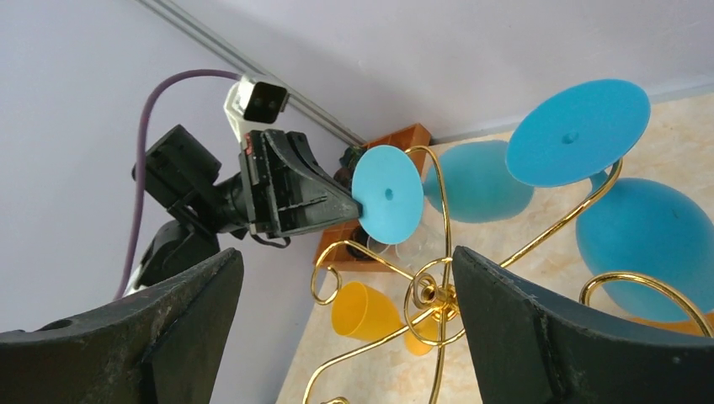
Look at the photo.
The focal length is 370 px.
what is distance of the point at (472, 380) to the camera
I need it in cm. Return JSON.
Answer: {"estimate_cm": 52.2}
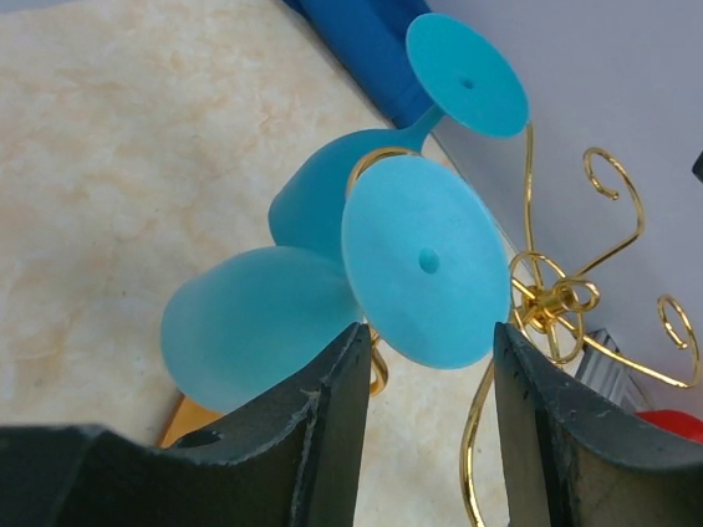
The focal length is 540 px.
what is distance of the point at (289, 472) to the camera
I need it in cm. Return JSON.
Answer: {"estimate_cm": 6.7}
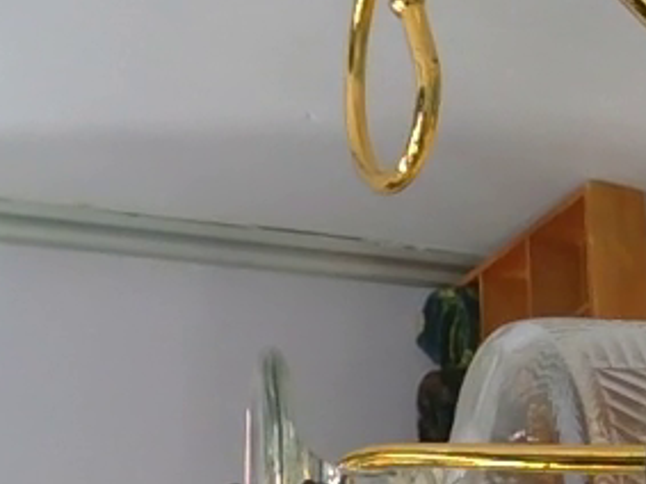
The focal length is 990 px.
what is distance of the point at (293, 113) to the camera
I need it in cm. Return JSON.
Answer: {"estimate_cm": 62.7}
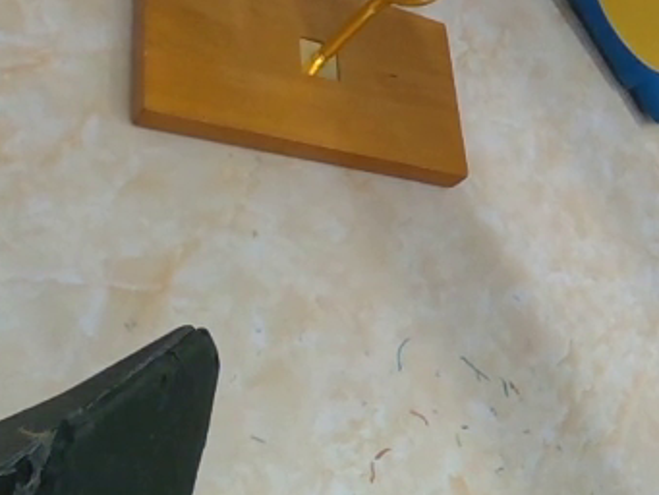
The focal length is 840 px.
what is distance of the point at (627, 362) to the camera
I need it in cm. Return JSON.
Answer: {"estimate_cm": 58.3}
